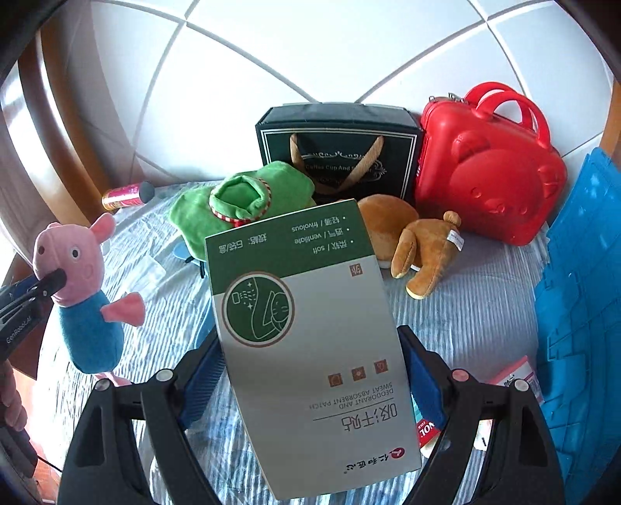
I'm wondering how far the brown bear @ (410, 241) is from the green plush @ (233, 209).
0.236 meters
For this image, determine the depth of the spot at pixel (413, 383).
0.079 meters
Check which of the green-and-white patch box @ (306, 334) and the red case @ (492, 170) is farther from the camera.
the red case
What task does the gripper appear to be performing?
The gripper appears to be grasping or handling an upright carton between its jaws.
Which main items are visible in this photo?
Plush toys, boxes, a red case, a blue crate
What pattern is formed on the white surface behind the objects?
The white surface is divided into tiles by a grid of grey lines.
